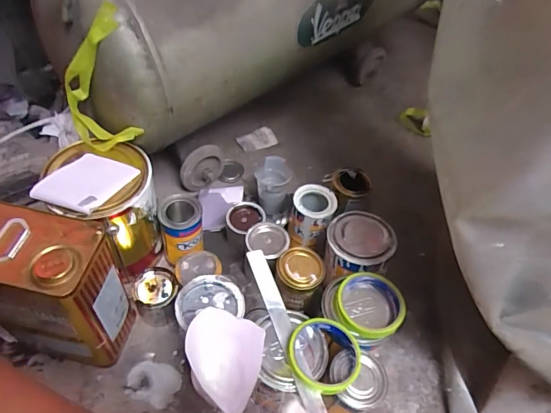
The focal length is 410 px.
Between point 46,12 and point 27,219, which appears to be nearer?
point 27,219

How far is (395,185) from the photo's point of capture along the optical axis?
0.989m

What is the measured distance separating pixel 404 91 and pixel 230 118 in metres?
0.545

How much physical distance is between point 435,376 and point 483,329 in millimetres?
108

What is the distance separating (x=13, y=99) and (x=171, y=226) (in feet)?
1.863

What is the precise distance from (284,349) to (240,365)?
0.208ft

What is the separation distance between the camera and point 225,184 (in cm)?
91.2

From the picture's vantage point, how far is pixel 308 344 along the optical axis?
21.68 inches

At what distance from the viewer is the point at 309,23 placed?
761 mm

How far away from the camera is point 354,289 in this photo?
61.1 cm

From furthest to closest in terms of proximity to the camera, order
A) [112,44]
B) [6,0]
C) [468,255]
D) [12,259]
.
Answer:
[6,0] > [112,44] > [12,259] > [468,255]

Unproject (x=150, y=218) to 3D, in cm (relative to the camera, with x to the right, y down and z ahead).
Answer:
(-21.0, 2.1, 67.0)

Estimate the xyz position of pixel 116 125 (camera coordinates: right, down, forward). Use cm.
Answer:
(-25.8, -13.1, 64.0)

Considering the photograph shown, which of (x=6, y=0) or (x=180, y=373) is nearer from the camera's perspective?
(x=180, y=373)

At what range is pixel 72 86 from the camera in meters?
0.612

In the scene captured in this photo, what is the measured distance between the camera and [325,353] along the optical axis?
545 mm

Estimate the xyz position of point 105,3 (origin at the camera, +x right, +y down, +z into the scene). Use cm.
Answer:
(-23.1, -27.5, 53.7)

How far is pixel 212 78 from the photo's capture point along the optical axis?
2.148ft

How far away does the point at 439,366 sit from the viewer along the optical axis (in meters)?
0.695

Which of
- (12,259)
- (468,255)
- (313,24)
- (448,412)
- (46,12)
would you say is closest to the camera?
(468,255)

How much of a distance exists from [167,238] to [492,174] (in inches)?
19.85

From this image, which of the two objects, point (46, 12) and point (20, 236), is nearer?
point (20, 236)

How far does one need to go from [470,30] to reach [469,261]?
237mm
